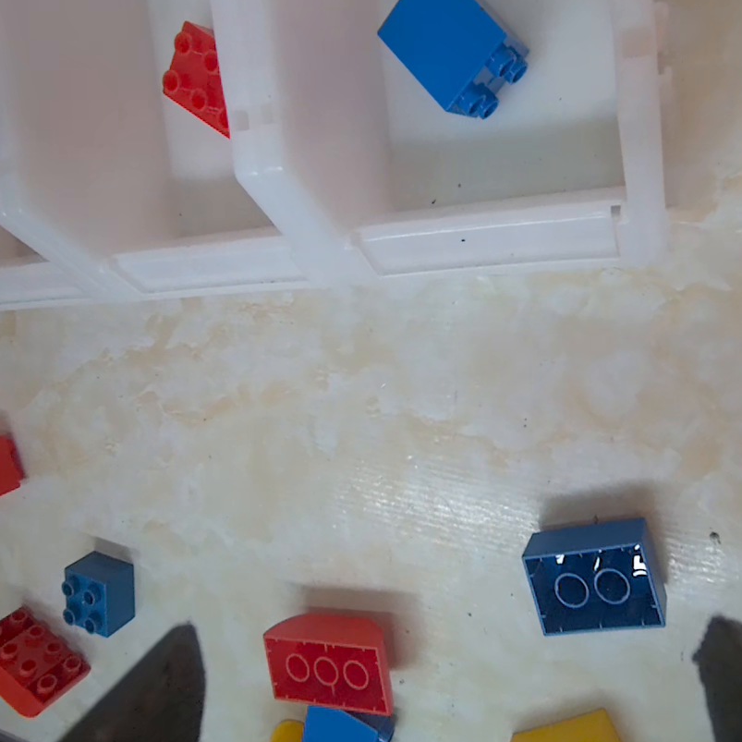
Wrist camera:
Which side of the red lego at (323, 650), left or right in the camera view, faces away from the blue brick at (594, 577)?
left
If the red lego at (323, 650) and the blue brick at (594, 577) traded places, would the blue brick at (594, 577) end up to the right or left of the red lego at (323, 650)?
left
